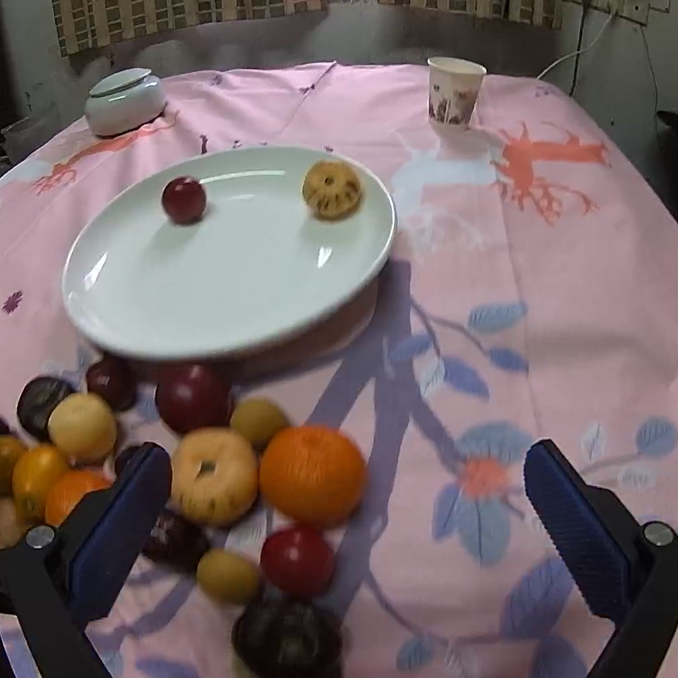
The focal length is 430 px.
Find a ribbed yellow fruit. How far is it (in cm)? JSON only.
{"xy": [333, 189], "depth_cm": 31.8}
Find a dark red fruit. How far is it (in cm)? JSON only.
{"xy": [184, 199], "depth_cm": 32.2}
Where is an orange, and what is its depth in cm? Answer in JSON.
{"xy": [312, 474], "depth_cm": 16.4}
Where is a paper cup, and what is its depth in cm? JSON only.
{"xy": [454, 93], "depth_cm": 43.5}
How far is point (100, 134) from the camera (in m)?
0.546
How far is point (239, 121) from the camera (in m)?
0.520
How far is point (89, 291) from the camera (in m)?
0.272
